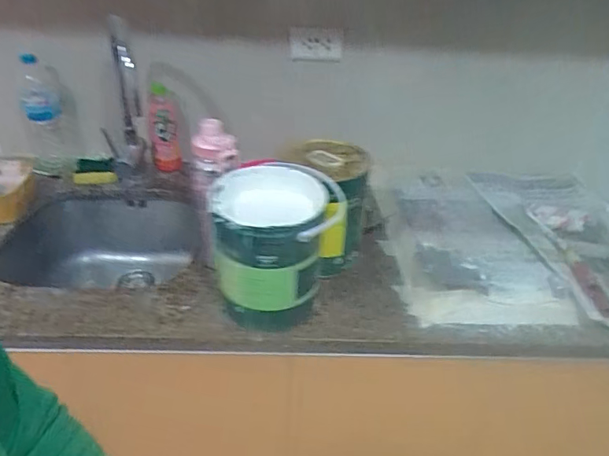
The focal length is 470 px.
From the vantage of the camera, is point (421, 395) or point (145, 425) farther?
point (145, 425)

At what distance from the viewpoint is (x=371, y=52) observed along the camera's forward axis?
0.961m

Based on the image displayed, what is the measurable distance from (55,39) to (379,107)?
2.263 ft

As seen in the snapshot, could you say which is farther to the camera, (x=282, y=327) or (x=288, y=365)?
(x=288, y=365)

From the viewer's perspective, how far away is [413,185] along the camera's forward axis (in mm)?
1067

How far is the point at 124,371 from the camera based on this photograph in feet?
3.936

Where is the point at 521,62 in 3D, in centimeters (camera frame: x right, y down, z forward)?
(47.5, -36.3, 104.1)

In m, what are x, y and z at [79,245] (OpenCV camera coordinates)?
(-0.503, 0.039, 1.059)

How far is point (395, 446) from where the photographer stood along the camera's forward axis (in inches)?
45.63

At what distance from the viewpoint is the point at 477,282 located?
2.507 feet

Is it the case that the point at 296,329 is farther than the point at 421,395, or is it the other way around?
the point at 421,395

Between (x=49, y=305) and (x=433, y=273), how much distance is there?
24.84 inches

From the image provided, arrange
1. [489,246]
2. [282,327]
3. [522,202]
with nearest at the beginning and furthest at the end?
[282,327], [489,246], [522,202]

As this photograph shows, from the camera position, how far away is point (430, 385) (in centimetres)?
108.8

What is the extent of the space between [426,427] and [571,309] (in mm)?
507

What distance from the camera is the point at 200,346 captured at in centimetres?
73.5

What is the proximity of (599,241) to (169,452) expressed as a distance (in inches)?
44.42

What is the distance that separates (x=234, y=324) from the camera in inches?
29.54

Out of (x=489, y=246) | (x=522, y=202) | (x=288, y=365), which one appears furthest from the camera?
(x=288, y=365)

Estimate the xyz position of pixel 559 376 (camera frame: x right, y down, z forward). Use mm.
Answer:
(520, 302, 966)

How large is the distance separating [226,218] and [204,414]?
0.786 meters

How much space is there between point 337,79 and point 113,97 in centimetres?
46.8

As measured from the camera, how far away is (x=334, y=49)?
0.935 m
